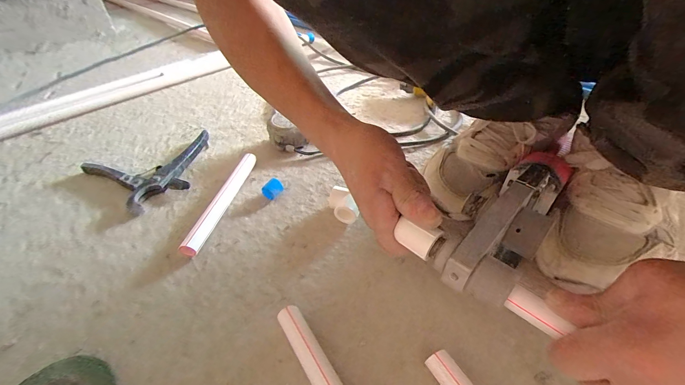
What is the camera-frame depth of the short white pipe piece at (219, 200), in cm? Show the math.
Edge pixels: (255, 155), (184, 255)
True size across the view: about 16.4 cm
Size in the image = sqrt((255 - 184)^2 + (255 - 155)^2) = 123 px
Focal length: about 300 px
Depth = focal length * true size / size in the image = 300 * 16.4 / 123 = 40.0 cm
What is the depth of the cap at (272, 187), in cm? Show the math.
Edge pixels: (264, 196), (280, 181)
True size across the view: about 3.1 cm
Size in the image = sqrt((280 - 264)^2 + (196 - 181)^2) = 22 px
Depth = focal length * true size / size in the image = 300 * 3.1 / 22 = 42.3 cm
